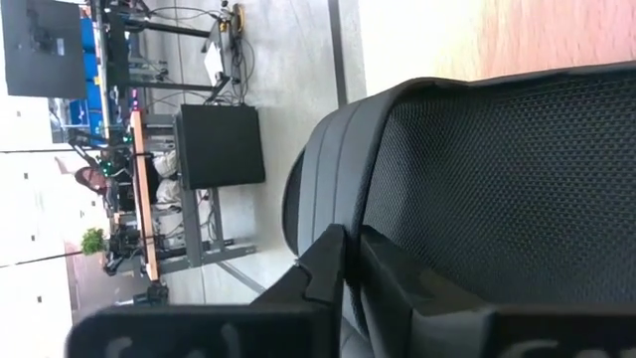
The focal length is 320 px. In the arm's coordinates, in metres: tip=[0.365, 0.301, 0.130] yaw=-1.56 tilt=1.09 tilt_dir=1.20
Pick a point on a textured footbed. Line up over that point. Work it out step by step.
Textured footbed: at (498, 179)
Where the gripper would land: (429, 229)
Error right in the picture: about 0.026 m
Error up in the picture: about 0.020 m
Picture right, in the arm's axes = (cos(yaw), sin(yaw)) = (cos(-1.56), sin(-1.56)) = (0.011, -1.000)
Picture up, in the arm's axes = (-sin(yaw), cos(yaw)) = (1.000, 0.011)
Move = error right * picture right + error up * picture up = 0.026 * (0.011, -1.000) + 0.020 * (1.000, 0.011) = (0.020, -0.026) m
Goal = tip + move = (0.365, 0.301) + (0.020, -0.026) = (0.385, 0.275) m
Distance to move = sqrt(0.020^2 + (-0.026)^2) = 0.033 m
Lined up before the move (within 0.02 m)? 0.033 >= 0.02, so no
